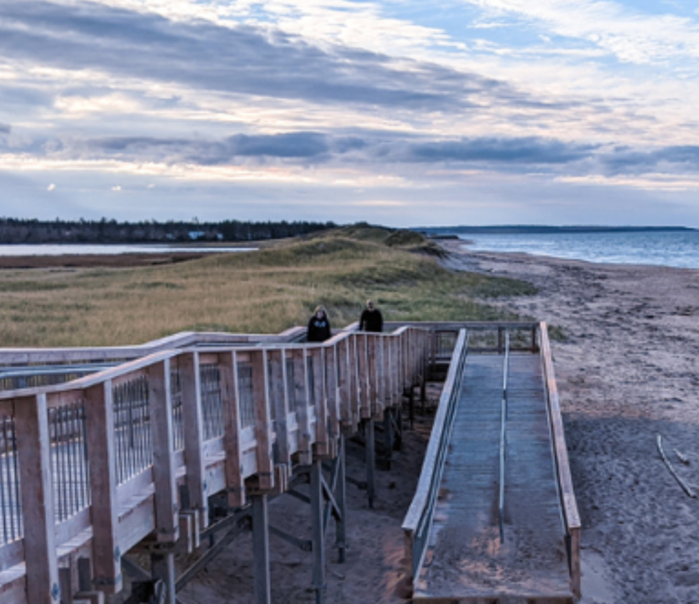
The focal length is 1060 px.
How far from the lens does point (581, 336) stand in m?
40.4

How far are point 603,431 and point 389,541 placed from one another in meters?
7.93

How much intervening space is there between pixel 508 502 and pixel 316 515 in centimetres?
359

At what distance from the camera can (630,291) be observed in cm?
6843

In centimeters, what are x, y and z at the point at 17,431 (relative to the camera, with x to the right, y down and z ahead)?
(-160, 64, 535)

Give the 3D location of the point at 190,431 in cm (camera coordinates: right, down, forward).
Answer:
(-118, 98, 808)

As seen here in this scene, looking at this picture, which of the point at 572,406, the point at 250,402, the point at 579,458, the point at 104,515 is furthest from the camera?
the point at 572,406

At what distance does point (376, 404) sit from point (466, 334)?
26.1 ft

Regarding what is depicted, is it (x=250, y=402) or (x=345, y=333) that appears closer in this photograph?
(x=250, y=402)

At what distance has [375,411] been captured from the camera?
58.2ft

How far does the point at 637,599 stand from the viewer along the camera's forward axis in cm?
1275

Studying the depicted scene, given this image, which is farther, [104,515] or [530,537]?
[530,537]

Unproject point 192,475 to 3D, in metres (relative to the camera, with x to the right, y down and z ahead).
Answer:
(-1.17, 1.31, 8.08)

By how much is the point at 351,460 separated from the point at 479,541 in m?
6.98

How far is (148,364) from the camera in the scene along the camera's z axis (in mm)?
7202

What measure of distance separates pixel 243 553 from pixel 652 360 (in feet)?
74.6

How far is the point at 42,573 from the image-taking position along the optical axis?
5.45 meters

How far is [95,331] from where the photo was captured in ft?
86.5

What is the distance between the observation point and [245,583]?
14.2 meters

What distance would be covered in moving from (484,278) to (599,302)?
30.4 ft

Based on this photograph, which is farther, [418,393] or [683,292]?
[683,292]

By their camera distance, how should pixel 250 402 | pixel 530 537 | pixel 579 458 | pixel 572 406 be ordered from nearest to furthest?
pixel 250 402
pixel 530 537
pixel 579 458
pixel 572 406

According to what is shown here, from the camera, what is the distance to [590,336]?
40690 mm
